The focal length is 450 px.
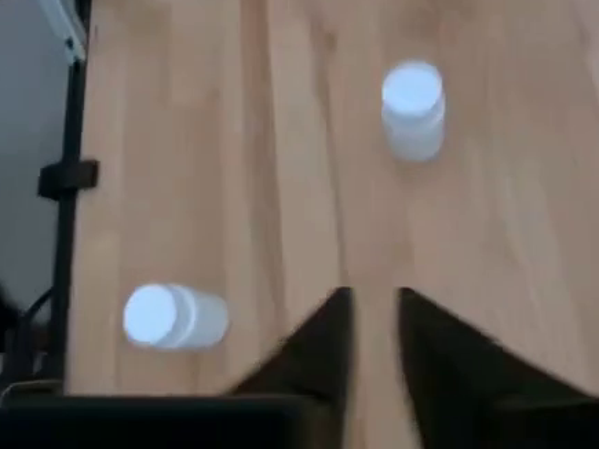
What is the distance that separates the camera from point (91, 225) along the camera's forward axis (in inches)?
15.08

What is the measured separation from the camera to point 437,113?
265mm

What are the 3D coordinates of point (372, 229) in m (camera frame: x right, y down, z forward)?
(0.052, 0.003, 0.314)

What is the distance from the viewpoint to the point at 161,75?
40.5cm

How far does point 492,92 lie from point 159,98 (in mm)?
276

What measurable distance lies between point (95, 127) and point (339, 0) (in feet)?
0.793

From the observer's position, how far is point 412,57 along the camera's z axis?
13.41 inches

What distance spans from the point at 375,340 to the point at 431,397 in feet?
0.733

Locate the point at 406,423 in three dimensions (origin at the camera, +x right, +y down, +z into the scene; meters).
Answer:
(0.068, 0.125, 0.275)

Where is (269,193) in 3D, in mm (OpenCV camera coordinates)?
(-23, -24, 344)

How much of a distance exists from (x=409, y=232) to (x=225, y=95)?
19.4 cm

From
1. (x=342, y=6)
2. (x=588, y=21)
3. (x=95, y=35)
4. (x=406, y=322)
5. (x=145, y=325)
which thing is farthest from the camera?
(x=95, y=35)

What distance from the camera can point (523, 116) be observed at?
0.998 feet

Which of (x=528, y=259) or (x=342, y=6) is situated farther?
(x=342, y=6)

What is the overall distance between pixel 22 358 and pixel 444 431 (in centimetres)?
35.0

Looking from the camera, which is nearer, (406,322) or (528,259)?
(406,322)

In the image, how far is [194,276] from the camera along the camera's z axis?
344mm

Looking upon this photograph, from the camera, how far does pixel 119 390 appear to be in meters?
0.336

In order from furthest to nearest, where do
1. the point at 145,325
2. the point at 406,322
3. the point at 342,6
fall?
the point at 342,6 > the point at 145,325 > the point at 406,322

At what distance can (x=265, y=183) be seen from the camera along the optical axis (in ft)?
1.140

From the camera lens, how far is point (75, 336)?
0.359 metres

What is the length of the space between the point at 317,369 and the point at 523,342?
0.822 feet

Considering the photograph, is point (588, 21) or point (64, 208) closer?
point (588, 21)
